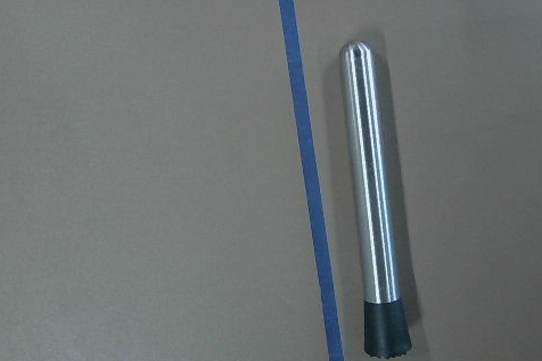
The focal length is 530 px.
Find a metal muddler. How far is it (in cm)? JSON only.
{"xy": [385, 321], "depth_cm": 35.3}
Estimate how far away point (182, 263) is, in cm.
36.2
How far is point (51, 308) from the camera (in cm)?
35.7
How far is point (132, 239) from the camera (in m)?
0.36
